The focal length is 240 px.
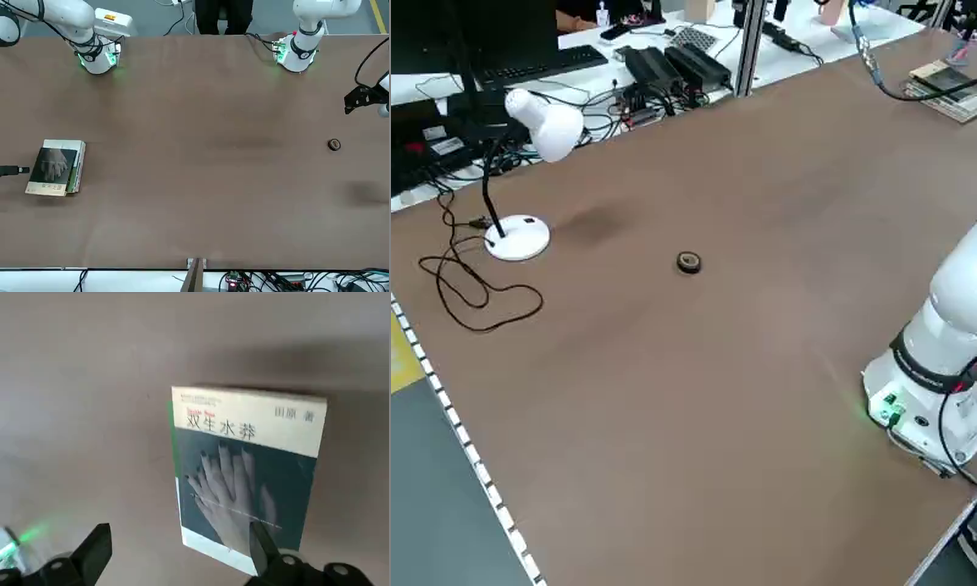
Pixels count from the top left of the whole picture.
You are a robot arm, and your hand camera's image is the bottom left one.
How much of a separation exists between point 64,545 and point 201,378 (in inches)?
30.62

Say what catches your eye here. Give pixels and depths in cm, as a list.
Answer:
- book [248,475]: 26.3 cm

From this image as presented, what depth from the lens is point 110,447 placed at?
47.1 cm

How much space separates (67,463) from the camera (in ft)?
1.927

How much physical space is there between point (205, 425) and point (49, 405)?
45.1 cm

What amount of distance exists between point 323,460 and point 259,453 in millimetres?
87

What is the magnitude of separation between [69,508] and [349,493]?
68.7 centimetres

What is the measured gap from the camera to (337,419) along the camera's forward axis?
0.250 metres

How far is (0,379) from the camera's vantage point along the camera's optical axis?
627 mm

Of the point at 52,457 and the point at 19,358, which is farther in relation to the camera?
the point at 52,457

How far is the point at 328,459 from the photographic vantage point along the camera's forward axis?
0.879 ft

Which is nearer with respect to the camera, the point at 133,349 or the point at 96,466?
the point at 133,349

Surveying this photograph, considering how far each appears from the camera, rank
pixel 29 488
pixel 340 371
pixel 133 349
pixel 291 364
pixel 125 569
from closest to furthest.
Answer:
pixel 340 371 < pixel 291 364 < pixel 133 349 < pixel 125 569 < pixel 29 488

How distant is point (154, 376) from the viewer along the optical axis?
35.7 cm

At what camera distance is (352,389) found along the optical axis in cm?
23.3

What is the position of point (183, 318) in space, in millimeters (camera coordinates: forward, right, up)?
(302, -15, 159)

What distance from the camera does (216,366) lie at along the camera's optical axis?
0.987 ft

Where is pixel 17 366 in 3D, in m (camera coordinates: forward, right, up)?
(0.564, -0.431, 0.181)
